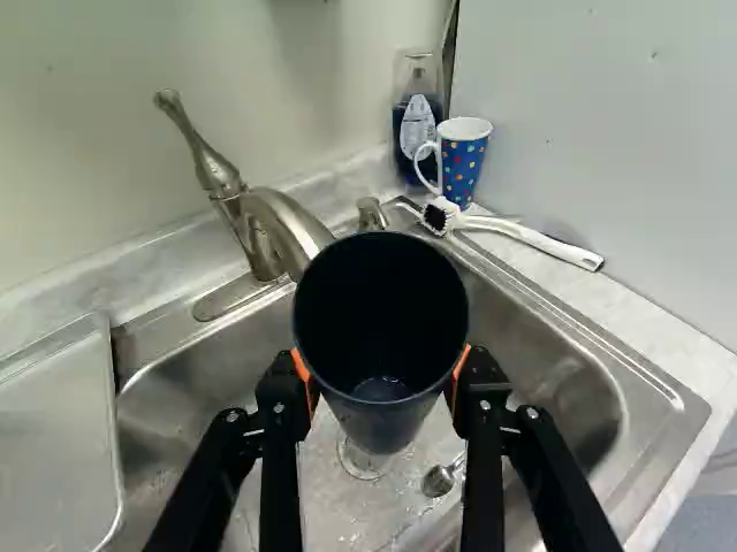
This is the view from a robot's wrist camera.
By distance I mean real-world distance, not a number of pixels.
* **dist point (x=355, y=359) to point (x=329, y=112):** 431 mm
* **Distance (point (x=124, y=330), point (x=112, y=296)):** 55 mm
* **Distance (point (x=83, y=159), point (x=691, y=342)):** 785 mm
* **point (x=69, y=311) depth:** 388 mm
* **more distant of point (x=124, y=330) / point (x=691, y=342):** Point (x=124, y=330)
